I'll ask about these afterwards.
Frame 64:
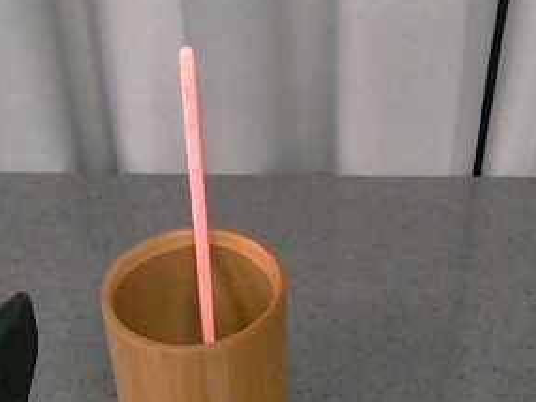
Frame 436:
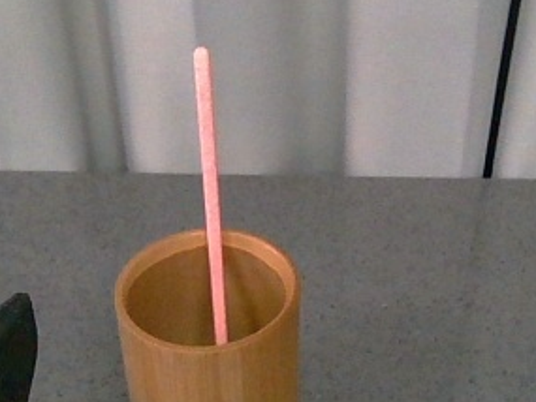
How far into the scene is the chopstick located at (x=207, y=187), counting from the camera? 35 cm.
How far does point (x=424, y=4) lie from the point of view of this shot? 56 cm.
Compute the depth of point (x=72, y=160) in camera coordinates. 67 cm.
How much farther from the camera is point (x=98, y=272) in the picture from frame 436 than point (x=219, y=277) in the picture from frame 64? 18 cm.
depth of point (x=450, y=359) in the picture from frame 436 47 cm.
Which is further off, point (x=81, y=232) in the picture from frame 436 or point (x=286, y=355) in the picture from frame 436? Point (x=81, y=232) in the picture from frame 436.
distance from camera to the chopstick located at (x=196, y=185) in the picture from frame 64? 35 cm.
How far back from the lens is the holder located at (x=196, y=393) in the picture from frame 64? 31 cm.
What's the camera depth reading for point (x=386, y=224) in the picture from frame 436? 59 cm.
